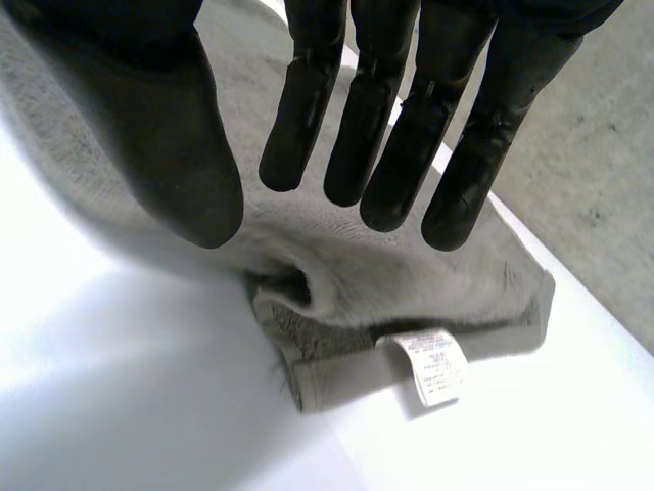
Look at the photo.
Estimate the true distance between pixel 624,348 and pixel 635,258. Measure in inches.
5.0
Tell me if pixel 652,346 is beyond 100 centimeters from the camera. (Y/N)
N
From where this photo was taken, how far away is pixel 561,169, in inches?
22.5
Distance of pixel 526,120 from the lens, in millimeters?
596
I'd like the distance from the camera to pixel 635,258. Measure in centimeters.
52.6
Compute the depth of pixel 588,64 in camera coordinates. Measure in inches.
21.3
